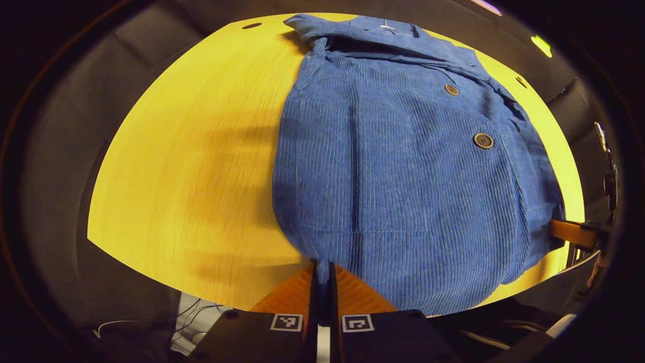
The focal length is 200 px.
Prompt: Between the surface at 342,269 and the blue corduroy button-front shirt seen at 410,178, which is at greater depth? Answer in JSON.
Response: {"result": "blue corduroy button-front shirt seen at 410,178"}

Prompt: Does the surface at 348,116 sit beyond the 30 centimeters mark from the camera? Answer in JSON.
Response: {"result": false}

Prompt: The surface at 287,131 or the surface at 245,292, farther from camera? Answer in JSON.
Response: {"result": "surface at 287,131"}

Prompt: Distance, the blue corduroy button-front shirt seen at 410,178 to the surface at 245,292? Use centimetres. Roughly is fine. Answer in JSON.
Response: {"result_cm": 17}

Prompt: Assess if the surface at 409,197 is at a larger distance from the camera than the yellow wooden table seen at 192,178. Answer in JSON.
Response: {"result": false}

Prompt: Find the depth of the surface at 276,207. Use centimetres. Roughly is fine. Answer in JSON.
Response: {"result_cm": 15}

